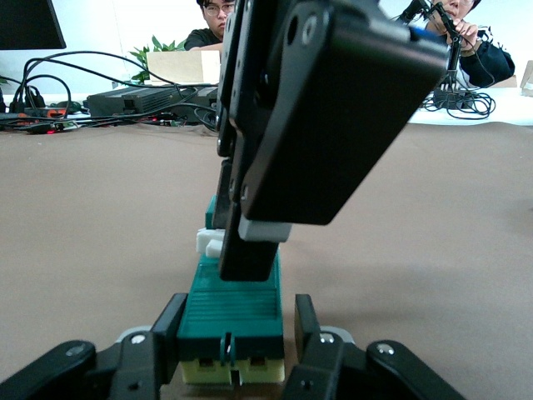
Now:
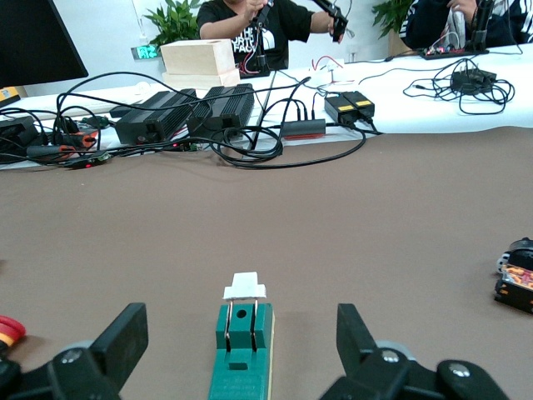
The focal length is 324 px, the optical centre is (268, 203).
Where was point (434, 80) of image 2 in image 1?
hidden
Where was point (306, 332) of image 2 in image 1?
[322, 252]
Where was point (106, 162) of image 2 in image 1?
[72, 130]
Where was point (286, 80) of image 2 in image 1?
hidden
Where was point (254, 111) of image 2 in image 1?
hidden
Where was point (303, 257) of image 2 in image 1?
hidden
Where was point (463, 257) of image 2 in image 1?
[494, 197]
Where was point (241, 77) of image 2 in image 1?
hidden
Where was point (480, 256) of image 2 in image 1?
[513, 196]
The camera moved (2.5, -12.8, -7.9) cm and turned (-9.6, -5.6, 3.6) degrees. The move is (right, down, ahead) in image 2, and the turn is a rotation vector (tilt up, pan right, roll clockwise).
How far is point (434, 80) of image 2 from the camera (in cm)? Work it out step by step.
In image 1: hidden, so can't triangulate
Estimated depth ~ 87.1 cm
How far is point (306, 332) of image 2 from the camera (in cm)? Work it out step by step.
In image 1: (322, 252)
Lens distortion: small
With the camera's turn undone = (322, 252) rotated by (9.6, 5.6, -3.6) degrees = (356, 193)
Disparity in y = 193 - 332 = -139 px
Pixels from centre = 193 - 203 = -10 px
Depth = (focal length * move down - pixels from centre * move ahead) / disparity = (324 * (-12.8) - (-10) * (-7.9)) / (-139) = (-4147.2 - 79) / (-139) = -4226.2 / (-139) = 30.4 cm
